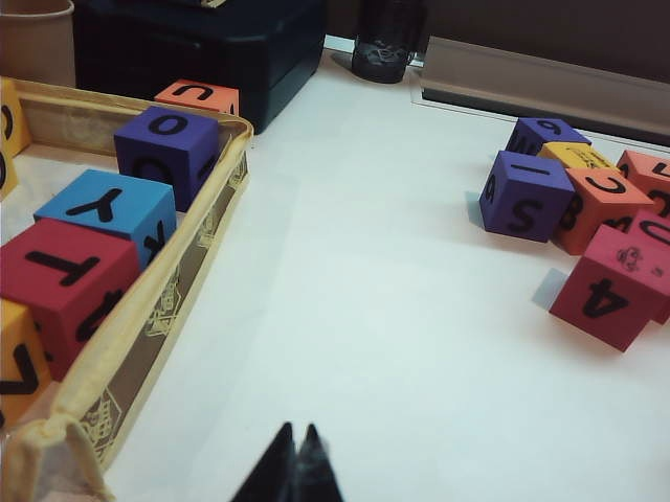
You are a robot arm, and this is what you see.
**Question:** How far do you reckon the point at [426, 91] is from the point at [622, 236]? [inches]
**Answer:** Estimated: 15.1in.

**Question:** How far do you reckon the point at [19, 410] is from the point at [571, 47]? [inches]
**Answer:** Estimated: 29.1in.

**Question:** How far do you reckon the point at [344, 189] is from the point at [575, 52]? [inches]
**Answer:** Estimated: 18.8in.

